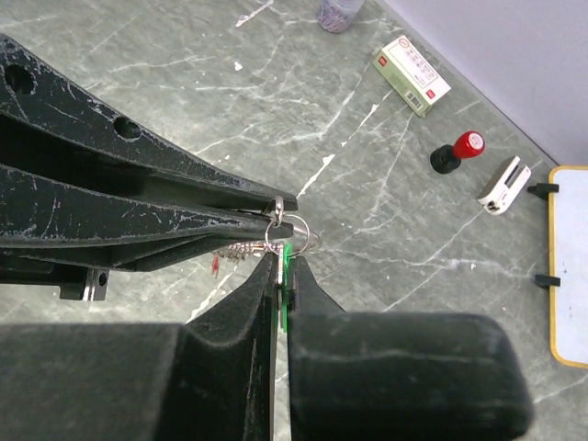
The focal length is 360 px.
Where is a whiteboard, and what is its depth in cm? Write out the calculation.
Pixel: (568, 204)
Opposite edges: (568, 167), (568, 364)
Size in the image = 364 - 167 = 197 px
Real size ~ 29.4 cm
Depth = focal length * real size / size in the image = 360 * 29.4 / 197 = 53.7 cm
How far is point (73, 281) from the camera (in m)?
0.157
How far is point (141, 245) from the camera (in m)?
0.155
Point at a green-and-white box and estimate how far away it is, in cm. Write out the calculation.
Pixel: (399, 62)
Opposite edges: (385, 46), (435, 102)
Size in the image = sqrt((435 - 385)**2 + (102 - 46)**2) = 75 px
Real size ~ 11.0 cm
Depth = focal length * real size / size in the image = 360 * 11.0 / 75 = 52.8 cm
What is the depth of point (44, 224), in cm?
10.3
